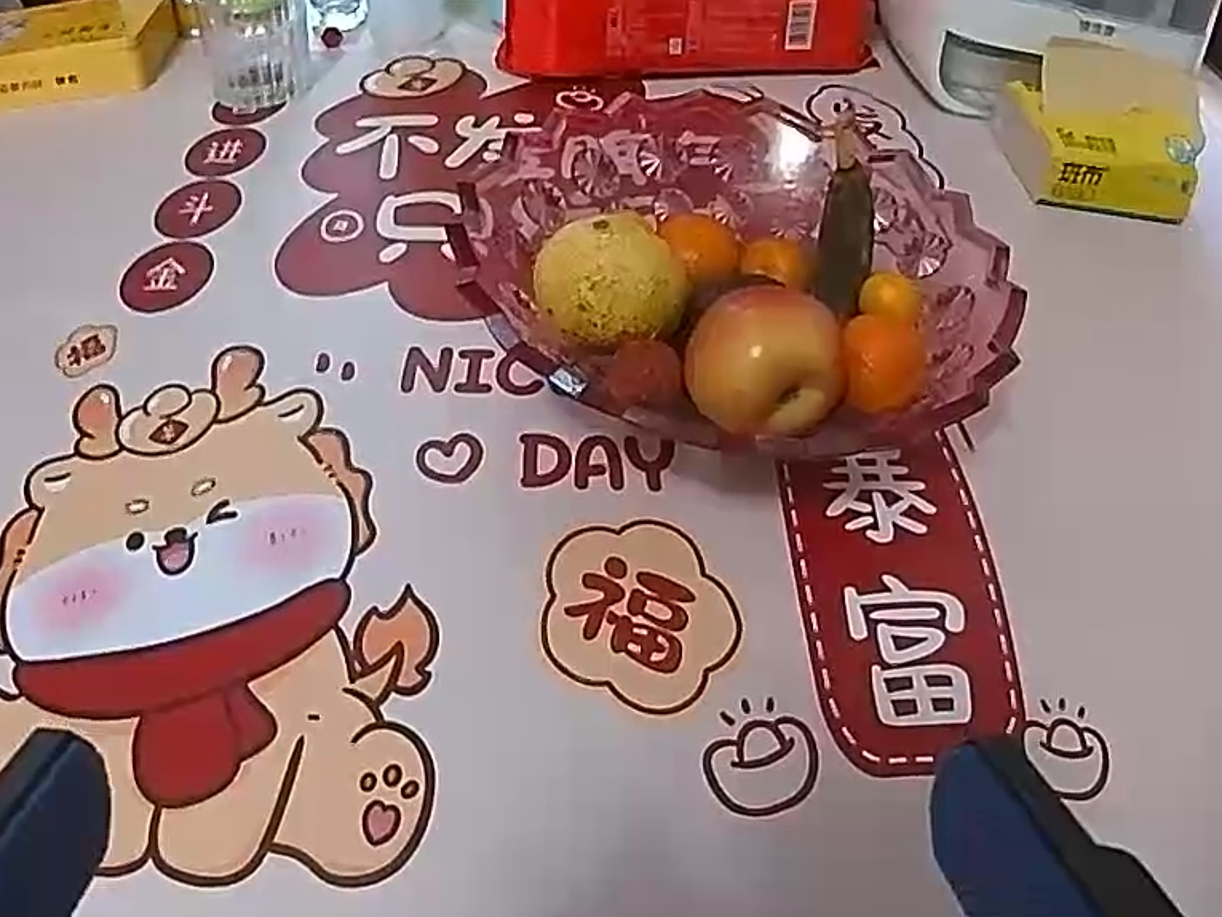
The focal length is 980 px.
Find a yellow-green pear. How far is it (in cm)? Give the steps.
Position in the image: (607, 278)
Opposite edges: (532, 295), (684, 266)
Apparent size = √((684 - 532)² + (295 - 266)²) = 155 px
Real size ≈ 6.7 cm
Distance from the camera = focal length · real size / apparent size = 980 · 6.7 / 155 = 42.4 cm
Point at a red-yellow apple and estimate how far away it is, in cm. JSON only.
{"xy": [762, 355], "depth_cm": 36.7}
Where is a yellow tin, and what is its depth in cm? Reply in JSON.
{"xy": [61, 47], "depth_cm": 66.6}
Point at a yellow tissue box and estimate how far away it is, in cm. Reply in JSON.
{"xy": [1095, 150], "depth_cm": 56.2}
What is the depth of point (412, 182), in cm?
59.8
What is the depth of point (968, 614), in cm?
38.9
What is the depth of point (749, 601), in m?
0.40
